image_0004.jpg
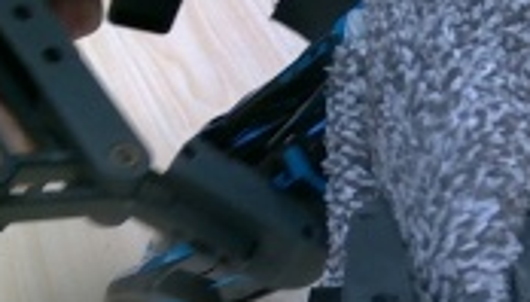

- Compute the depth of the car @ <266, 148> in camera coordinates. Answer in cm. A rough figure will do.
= 15
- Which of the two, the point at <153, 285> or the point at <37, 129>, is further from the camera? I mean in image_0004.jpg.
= point at <153, 285>
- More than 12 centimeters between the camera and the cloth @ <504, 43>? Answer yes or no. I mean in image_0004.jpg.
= no
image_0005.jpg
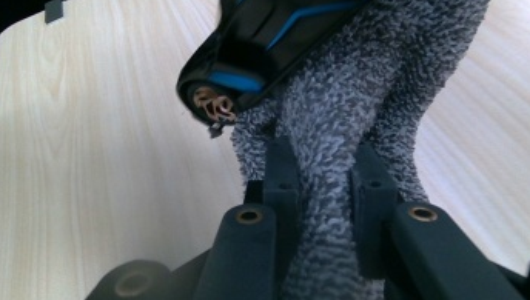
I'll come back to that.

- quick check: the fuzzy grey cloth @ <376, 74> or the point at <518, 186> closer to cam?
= fuzzy grey cloth @ <376, 74>
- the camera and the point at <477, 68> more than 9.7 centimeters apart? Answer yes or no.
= yes
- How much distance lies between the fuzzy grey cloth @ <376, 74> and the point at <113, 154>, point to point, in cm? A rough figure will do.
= 22
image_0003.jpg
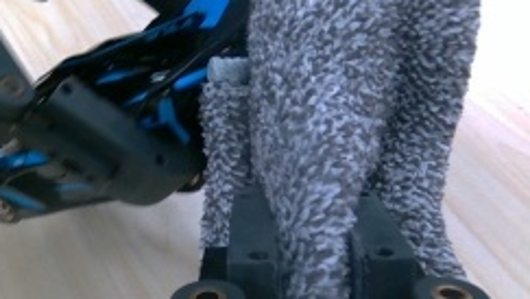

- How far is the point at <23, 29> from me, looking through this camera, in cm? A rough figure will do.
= 34
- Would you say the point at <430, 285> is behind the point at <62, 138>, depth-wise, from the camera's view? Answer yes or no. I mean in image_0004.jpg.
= no
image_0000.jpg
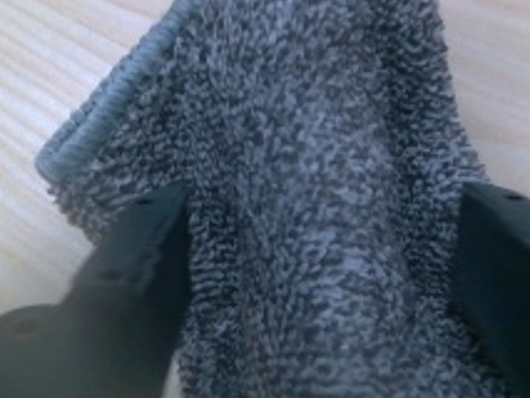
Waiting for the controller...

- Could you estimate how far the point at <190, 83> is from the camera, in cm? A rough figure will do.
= 10
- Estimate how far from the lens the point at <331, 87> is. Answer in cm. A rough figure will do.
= 9
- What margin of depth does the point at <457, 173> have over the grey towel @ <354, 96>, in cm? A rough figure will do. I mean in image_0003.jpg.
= 16
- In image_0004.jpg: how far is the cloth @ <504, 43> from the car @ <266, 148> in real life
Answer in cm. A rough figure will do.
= 7
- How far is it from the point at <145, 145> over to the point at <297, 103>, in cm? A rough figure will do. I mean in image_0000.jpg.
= 3
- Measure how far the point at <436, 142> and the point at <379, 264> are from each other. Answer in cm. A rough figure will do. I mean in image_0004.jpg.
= 2
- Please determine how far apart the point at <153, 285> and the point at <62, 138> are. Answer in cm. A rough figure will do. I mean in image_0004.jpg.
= 7
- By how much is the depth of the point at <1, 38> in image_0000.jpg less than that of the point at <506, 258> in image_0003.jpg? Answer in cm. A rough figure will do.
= 3
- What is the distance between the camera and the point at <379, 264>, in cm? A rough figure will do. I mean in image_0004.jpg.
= 8
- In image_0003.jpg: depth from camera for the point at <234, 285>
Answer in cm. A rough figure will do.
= 7
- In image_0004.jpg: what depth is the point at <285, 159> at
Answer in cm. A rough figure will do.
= 14
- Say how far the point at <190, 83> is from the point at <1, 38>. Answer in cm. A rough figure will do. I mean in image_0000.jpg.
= 12
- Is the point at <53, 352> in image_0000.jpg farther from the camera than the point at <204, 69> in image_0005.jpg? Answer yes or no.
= no
